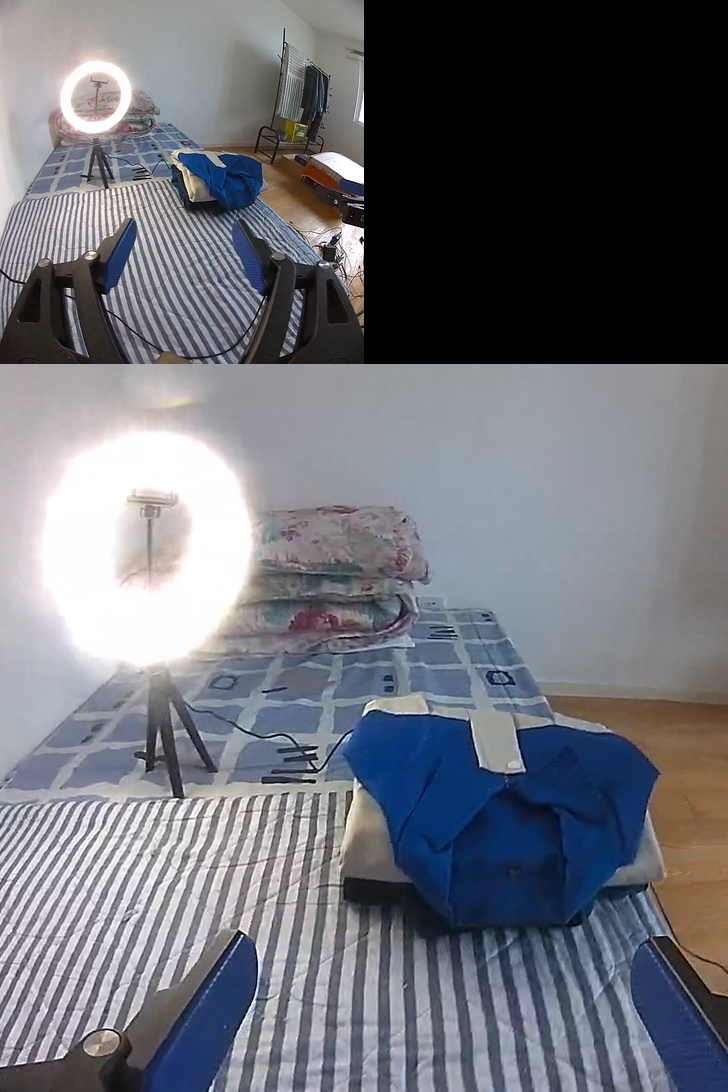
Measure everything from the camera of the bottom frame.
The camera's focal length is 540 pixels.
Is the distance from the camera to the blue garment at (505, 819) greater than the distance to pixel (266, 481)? No
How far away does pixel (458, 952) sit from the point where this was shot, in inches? 17.7 in
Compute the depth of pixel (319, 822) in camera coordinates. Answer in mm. 636 mm
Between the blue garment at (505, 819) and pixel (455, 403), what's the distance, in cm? 142.9 cm
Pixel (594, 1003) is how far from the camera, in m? 0.376 m
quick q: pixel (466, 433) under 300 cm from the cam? Yes
